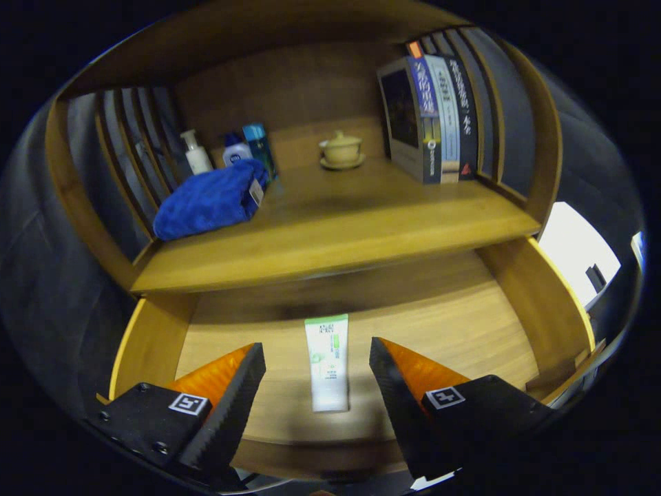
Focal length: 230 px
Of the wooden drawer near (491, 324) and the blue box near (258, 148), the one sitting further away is the blue box.
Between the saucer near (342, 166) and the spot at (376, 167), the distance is three inches.
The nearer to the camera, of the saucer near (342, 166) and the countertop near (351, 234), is the countertop.
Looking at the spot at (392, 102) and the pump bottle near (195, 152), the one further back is the pump bottle near (195, 152).
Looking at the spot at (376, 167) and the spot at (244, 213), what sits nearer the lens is the spot at (244, 213).
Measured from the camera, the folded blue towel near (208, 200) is eleven inches away.
